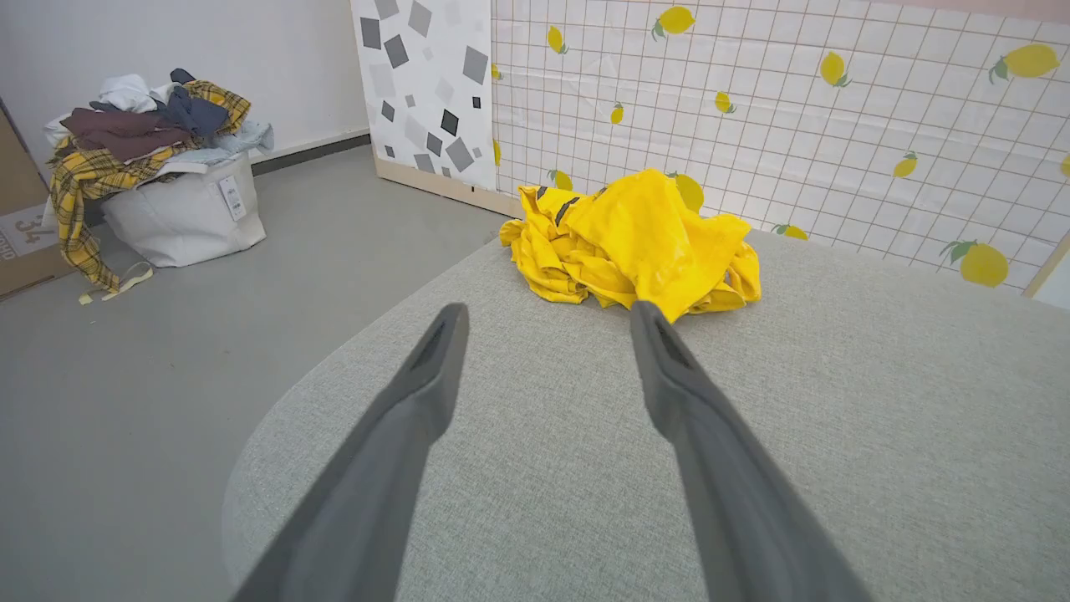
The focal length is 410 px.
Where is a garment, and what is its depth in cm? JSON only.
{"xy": [619, 243], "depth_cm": 32.3}
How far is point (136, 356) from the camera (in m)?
0.82
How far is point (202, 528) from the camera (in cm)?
54.8
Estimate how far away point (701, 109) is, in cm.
88.5
